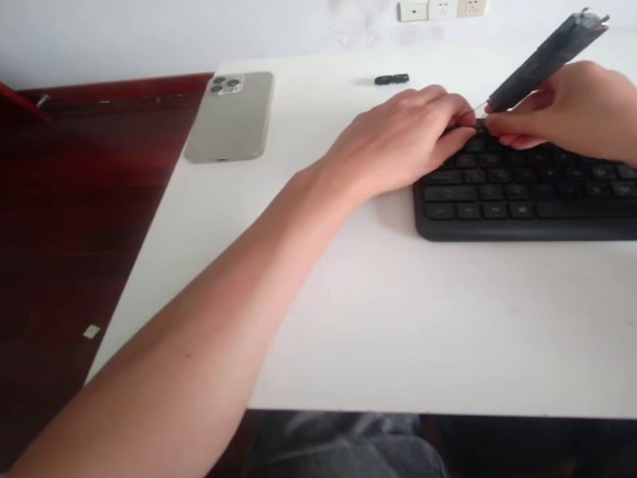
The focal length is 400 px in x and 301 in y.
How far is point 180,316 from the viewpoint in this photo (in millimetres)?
269

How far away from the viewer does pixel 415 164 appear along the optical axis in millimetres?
282

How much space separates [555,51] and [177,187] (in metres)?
0.345

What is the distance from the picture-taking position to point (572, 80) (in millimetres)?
233

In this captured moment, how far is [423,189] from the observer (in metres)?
0.314

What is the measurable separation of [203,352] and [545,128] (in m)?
0.274

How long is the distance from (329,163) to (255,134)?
15.4 cm

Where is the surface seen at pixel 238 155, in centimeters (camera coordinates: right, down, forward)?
(-7.9, -10.6, 39.0)

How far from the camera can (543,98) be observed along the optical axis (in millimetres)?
284

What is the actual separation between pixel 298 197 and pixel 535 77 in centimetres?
19.5

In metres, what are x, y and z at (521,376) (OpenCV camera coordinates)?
(0.124, 0.106, 0.273)

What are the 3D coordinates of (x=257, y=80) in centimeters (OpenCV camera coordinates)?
(-7.3, -23.6, 42.8)

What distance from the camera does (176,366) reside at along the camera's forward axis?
0.255m

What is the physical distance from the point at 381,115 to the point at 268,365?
23.5 cm

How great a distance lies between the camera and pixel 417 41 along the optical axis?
3.611 feet

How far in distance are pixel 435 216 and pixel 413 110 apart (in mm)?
107

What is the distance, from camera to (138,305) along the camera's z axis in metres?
0.350

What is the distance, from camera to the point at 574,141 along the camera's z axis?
0.236 meters
